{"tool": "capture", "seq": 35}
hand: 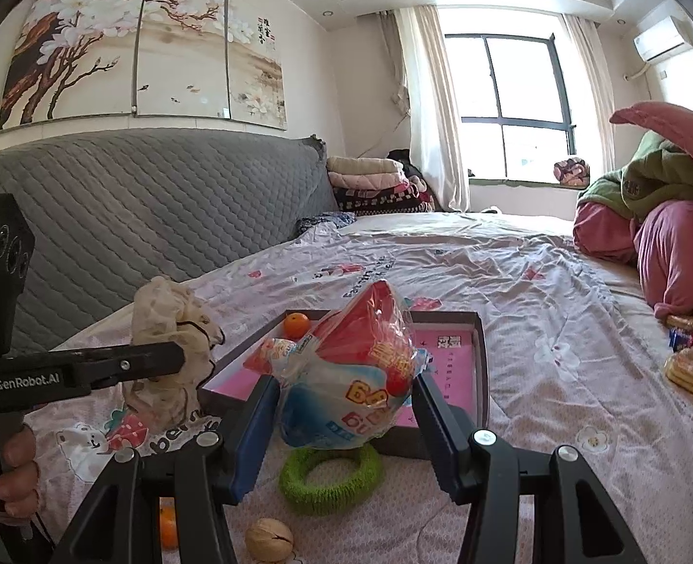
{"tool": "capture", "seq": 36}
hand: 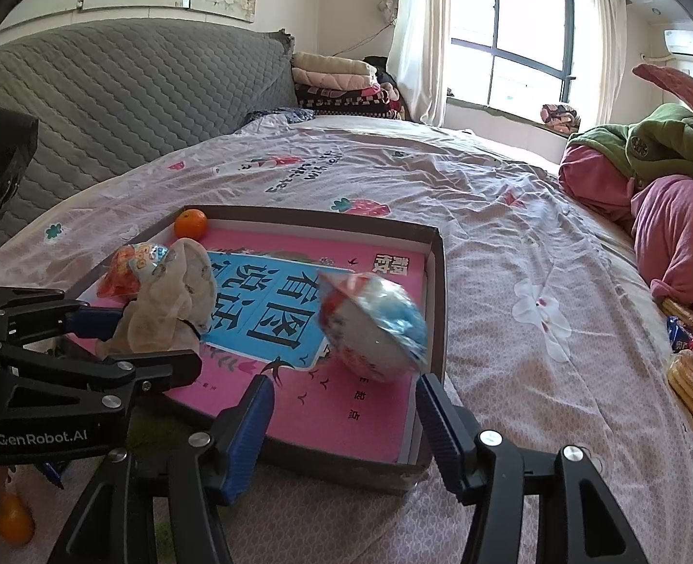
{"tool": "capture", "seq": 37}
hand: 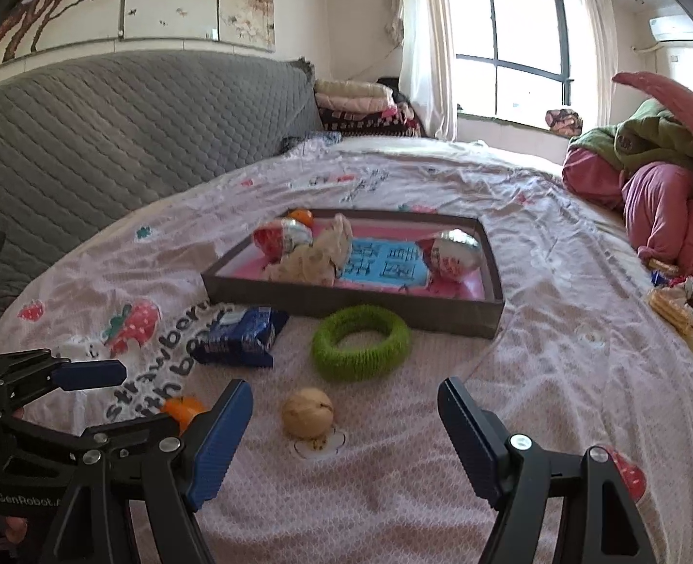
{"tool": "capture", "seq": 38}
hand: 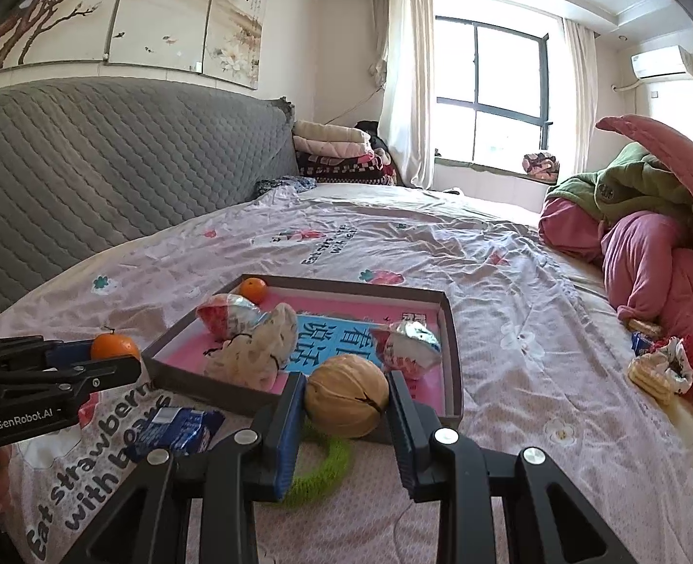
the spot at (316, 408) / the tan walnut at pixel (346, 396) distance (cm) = 1.2
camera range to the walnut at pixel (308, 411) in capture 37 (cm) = 16.4
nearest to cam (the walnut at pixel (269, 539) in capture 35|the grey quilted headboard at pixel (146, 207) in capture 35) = walnut
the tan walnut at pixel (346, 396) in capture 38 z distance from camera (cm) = 9.7
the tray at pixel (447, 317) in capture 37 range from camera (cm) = 23.7
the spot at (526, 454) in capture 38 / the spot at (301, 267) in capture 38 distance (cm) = 50.4
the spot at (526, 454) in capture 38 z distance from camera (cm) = 6.1
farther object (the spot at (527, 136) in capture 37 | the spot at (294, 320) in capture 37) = spot at (527, 136) in capture 37
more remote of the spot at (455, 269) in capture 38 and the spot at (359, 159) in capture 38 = spot at (359, 159) in capture 38
